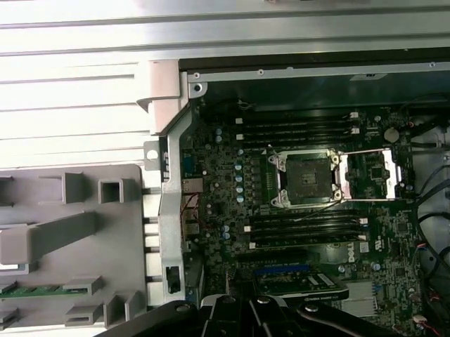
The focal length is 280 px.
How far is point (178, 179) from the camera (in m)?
0.23
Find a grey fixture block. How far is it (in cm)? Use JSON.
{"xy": [24, 245], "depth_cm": 23.1}
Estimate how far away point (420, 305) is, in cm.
36.3
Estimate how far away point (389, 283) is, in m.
0.36
